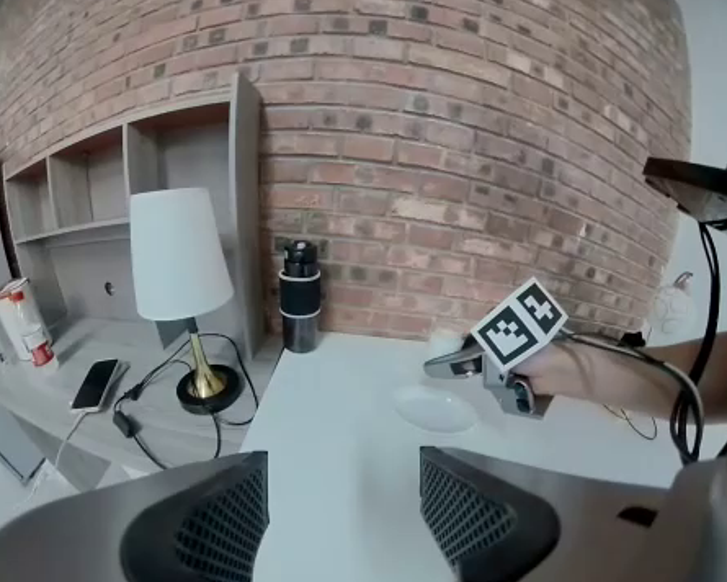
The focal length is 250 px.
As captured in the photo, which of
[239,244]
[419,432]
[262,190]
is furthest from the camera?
[262,190]

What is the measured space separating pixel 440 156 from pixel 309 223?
33.2cm

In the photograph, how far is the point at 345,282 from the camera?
0.625 metres

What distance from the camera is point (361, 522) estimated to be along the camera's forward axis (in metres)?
0.229

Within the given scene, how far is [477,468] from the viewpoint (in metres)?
0.063

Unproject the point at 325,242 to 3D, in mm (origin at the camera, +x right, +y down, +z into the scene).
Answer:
(-89, -117, 591)

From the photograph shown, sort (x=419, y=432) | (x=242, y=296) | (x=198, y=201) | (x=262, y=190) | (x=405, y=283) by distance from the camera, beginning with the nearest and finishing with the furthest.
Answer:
(x=198, y=201), (x=419, y=432), (x=242, y=296), (x=262, y=190), (x=405, y=283)

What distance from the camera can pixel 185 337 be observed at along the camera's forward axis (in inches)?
22.77

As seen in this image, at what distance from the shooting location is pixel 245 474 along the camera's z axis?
63 millimetres

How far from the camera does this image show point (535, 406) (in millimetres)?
267

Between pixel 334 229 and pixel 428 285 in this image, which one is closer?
pixel 334 229

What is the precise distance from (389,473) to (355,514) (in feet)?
0.271

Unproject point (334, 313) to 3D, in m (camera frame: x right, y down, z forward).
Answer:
(-0.078, 0.058, 0.653)

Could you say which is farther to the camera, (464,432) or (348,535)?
(464,432)

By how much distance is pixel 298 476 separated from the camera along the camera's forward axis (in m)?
0.278

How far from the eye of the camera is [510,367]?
0.246 metres

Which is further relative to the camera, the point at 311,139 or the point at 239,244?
the point at 311,139

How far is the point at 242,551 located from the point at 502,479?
89 millimetres

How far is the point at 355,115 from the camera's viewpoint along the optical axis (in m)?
0.495

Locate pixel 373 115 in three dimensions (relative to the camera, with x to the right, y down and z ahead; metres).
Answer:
(0.026, -0.382, 0.496)

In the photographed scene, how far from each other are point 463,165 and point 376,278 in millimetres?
334

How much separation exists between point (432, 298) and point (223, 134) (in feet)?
2.091

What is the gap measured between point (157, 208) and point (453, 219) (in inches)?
22.53
